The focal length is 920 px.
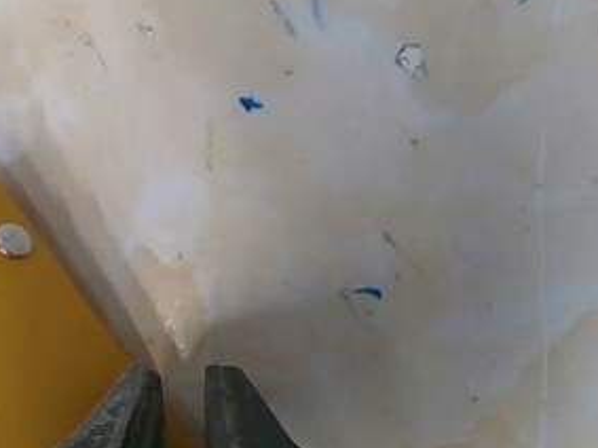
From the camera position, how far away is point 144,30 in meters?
0.148

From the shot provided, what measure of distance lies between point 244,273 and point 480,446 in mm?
45

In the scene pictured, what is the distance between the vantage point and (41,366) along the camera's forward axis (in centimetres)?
14.8

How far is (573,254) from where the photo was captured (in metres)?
0.130

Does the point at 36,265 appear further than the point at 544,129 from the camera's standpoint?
Yes

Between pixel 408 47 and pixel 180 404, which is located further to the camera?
pixel 180 404

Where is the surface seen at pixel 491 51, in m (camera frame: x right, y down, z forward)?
(0.026, -0.024, 0.130)

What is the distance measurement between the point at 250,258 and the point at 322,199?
16mm

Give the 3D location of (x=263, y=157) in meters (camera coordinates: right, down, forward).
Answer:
(-0.006, -0.010, 0.144)

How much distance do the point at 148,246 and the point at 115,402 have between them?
36 mm

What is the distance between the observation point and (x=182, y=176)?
149 mm

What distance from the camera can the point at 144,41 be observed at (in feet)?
0.488

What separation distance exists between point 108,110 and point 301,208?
0.038 meters

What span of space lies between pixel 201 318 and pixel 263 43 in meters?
0.046

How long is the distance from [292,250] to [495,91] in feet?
0.126

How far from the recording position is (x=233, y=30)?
0.469 feet

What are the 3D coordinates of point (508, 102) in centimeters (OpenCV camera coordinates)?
(2.8, -1.7, 13.0)

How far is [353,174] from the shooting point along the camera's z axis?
0.139 metres

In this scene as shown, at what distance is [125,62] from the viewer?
15.0cm

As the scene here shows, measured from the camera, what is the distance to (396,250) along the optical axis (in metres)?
0.139
